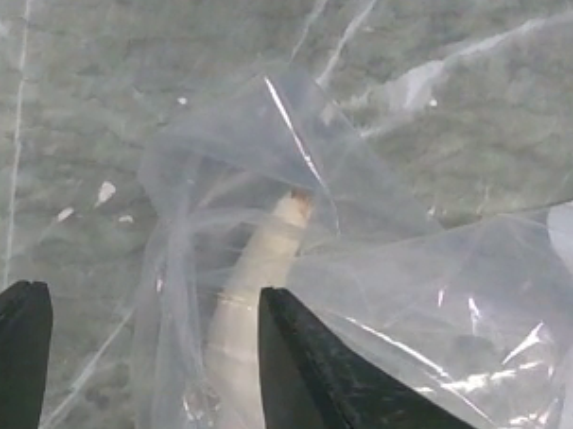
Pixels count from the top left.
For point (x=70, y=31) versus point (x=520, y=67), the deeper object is point (x=520, y=67).
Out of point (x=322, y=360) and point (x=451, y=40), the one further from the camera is point (x=451, y=40).
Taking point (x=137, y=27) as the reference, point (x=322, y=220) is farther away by 3.8 centimeters.
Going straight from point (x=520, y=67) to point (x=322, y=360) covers 16.9 centimeters.
